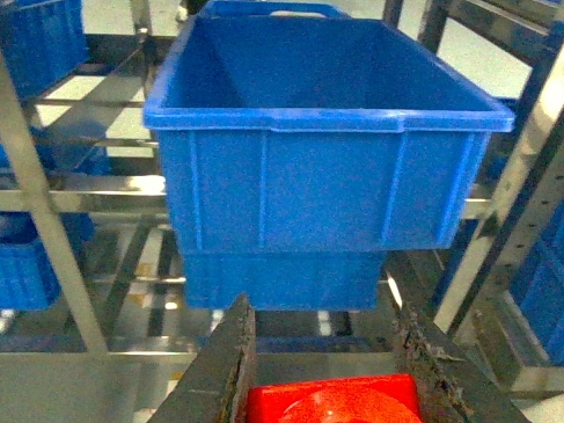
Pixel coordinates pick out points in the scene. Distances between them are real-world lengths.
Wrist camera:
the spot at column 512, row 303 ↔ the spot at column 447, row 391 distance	1.002 m.
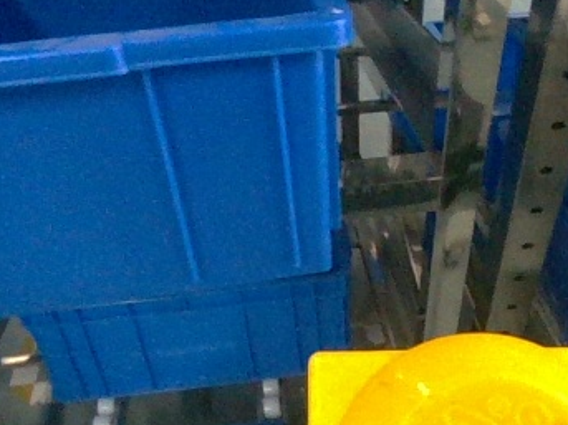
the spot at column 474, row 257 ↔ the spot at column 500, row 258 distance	0.059 m.
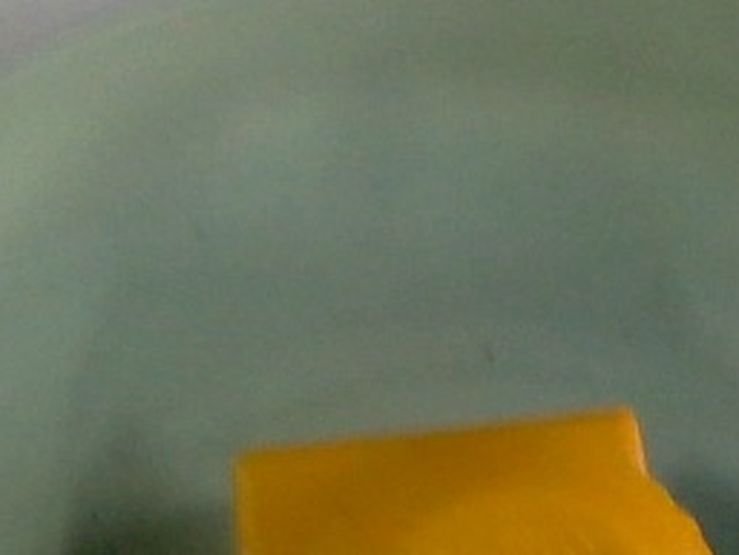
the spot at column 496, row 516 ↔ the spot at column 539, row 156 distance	0.057 m.
